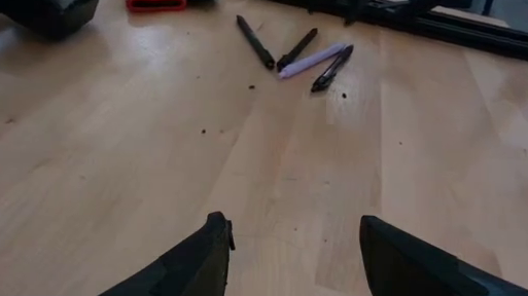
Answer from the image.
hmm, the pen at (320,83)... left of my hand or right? Right
